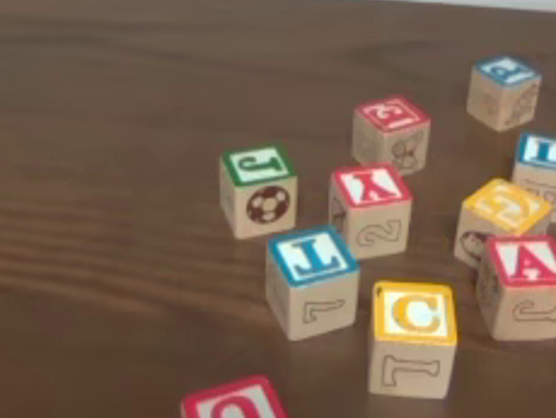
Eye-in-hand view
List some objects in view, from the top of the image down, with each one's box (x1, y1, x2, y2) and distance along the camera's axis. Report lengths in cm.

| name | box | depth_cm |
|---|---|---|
| yellow letter block | [454, 179, 551, 271] | 34.5 |
| yellow letter block | [370, 280, 459, 399] | 28.1 |

